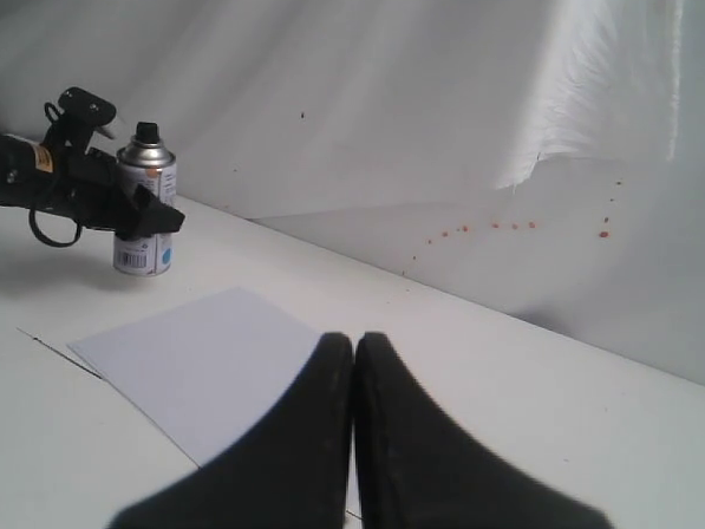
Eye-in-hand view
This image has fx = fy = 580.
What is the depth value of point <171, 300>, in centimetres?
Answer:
64.9cm
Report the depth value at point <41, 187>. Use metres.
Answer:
0.514m
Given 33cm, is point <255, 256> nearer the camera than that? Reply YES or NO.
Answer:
NO
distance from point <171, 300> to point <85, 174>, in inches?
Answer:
6.7in
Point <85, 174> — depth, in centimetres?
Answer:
54.3cm
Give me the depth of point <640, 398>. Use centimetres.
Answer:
63.1cm
